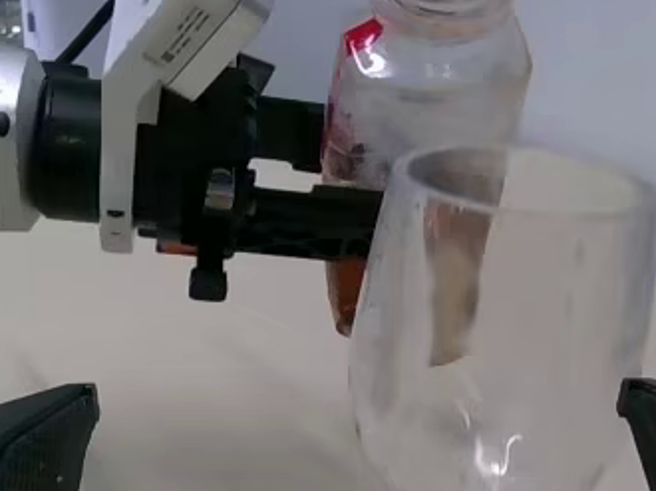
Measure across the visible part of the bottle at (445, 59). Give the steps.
True span ≈ 6.1 cm
Opposite edges: (343, 39), (528, 77)
Span in the image = √((528 - 343)² + (77 - 39)²) = 189 px
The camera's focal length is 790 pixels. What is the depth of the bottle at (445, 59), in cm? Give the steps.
Depth = focal length × true span / span in the image = 790 × 6.1 / 189 = 25.5 cm
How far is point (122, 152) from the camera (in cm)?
25.2
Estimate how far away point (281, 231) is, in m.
0.273
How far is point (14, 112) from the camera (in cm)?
25.0
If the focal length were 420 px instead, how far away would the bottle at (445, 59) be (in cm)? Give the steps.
Depth = focal length × true span / span in the image = 420 × 6.1 / 189 = 13.6 cm
